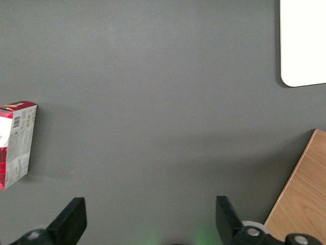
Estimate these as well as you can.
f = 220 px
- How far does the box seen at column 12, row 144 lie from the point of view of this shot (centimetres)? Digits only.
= 53.7
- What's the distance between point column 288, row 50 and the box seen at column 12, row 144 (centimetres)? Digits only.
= 71.5
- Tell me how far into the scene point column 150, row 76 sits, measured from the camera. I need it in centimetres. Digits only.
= 57.6
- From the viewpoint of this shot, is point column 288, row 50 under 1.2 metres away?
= yes
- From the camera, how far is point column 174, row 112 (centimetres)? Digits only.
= 59.4
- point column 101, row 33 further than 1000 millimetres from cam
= no
